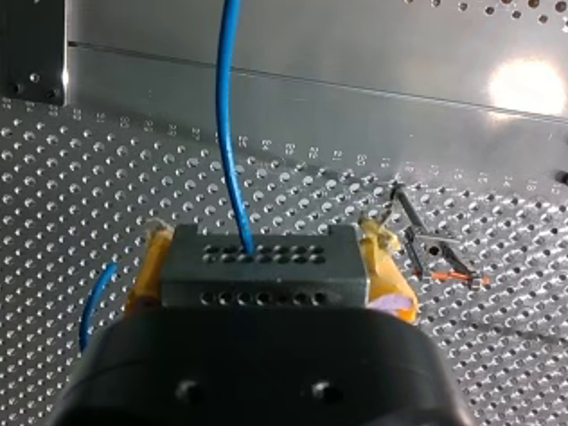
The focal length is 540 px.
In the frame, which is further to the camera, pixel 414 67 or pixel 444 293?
pixel 444 293

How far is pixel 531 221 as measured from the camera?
46.2 cm

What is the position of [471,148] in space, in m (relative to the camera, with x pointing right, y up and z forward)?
(0.152, 0.052, 0.444)

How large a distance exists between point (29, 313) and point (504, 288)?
44.1 cm

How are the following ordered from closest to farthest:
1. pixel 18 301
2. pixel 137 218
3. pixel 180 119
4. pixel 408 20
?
pixel 408 20
pixel 180 119
pixel 137 218
pixel 18 301

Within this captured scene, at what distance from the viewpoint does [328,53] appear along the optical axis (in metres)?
0.423

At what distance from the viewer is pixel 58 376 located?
53.5cm

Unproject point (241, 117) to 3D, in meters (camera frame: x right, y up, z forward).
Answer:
(-0.035, 0.078, 0.442)

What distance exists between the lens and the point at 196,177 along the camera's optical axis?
1.510ft

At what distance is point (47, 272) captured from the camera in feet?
1.628

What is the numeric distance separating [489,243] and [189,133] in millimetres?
272

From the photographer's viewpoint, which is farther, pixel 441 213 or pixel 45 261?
pixel 45 261

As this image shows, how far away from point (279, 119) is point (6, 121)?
0.761ft

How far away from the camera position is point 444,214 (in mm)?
463

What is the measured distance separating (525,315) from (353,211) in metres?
0.184

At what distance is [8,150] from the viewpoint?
0.458 m

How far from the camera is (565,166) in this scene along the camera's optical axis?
0.446m

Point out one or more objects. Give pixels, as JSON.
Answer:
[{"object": "connector", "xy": [256, 263]}]
